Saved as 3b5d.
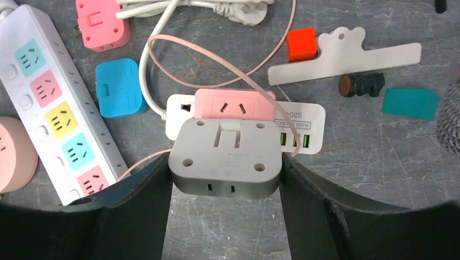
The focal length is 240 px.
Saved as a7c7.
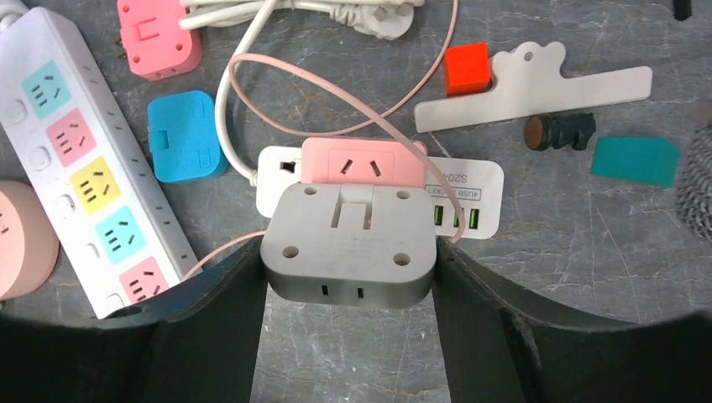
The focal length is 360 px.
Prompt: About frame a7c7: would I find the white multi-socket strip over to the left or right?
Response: left

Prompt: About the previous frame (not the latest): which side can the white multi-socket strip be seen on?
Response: left

